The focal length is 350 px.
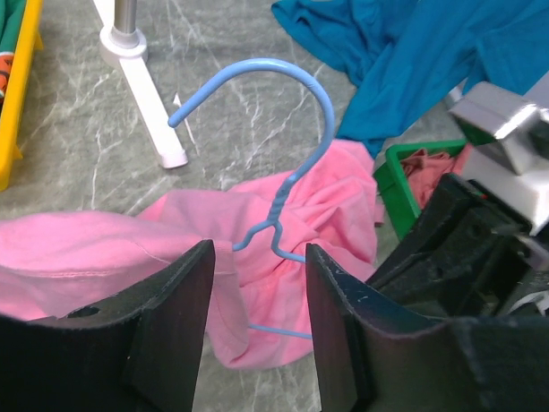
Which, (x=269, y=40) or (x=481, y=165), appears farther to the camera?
(x=269, y=40)

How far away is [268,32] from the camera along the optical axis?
1.903 feet

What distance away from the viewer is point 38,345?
0.04 m

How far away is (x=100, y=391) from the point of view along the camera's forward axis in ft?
0.19

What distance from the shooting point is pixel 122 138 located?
0.42 meters

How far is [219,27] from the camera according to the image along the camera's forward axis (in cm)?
54.6

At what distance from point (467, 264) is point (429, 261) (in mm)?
22

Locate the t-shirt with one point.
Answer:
(79, 251)

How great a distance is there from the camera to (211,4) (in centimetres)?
55.8

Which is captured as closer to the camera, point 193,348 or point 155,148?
point 193,348

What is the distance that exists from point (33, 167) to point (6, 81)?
0.09 meters

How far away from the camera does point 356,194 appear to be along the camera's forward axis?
437 millimetres

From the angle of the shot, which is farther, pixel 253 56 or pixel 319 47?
pixel 319 47

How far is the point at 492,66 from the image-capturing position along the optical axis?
0.42 metres

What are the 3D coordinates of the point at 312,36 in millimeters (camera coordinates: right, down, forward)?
(65, -291, 601)

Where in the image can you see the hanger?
(316, 88)

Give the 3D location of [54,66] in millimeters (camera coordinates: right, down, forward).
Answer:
(-268, -169, 422)

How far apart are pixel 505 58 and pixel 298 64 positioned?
29.4 cm

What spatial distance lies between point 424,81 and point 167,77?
1.204 feet
